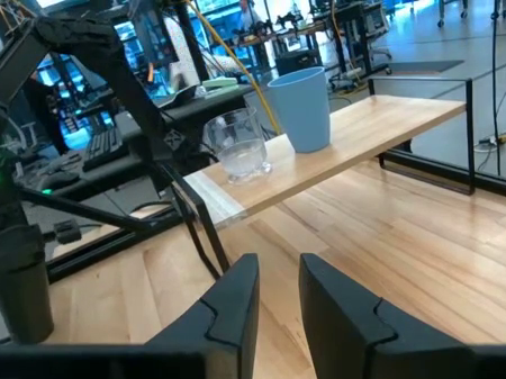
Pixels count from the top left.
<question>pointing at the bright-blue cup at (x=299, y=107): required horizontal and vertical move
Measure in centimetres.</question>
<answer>right by 5.6; up by 0.6</answer>
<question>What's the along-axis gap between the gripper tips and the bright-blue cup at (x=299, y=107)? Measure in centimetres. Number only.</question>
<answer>40.5</answer>
